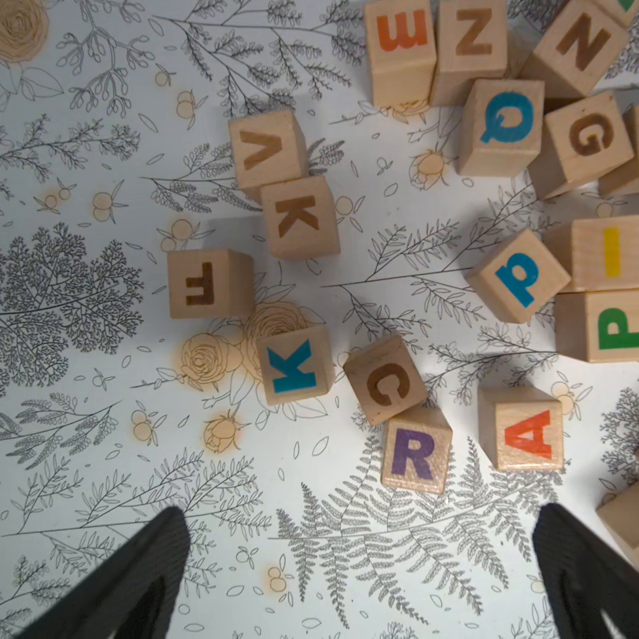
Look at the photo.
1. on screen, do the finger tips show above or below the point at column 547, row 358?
below
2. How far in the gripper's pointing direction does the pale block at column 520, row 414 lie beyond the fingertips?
6.2 centimetres
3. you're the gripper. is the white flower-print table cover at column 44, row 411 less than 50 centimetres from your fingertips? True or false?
true
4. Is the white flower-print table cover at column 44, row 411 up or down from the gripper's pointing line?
down
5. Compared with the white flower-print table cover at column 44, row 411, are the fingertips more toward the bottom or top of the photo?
bottom
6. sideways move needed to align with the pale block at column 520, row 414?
7.2 centimetres to the right
